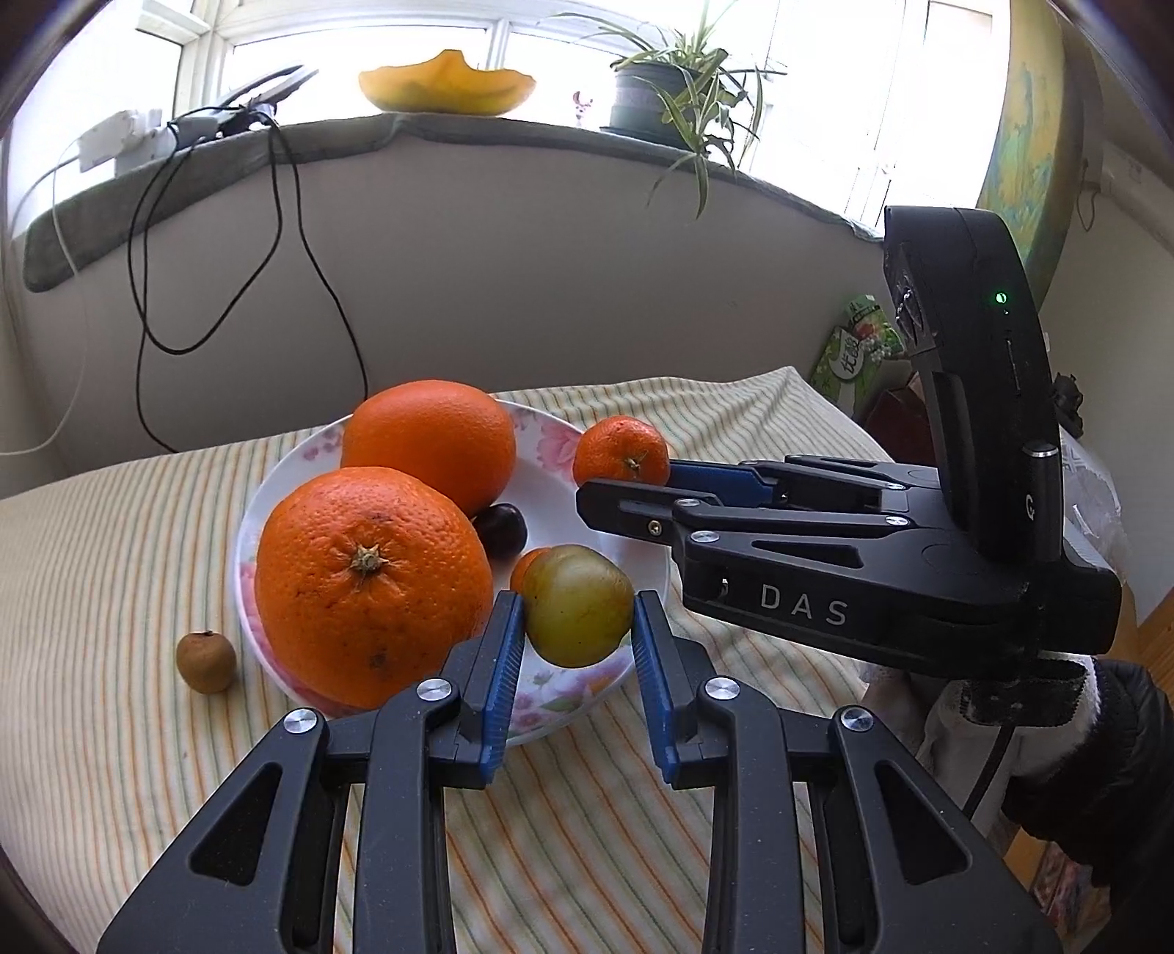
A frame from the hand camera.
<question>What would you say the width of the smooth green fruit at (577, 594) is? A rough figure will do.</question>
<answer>0.03 m</answer>
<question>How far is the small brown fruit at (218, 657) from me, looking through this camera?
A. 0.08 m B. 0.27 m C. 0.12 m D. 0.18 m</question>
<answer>C.</answer>
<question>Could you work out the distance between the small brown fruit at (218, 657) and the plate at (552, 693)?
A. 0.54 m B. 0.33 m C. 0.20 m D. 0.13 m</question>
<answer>D.</answer>
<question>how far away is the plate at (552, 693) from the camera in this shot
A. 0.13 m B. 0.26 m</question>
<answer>A.</answer>
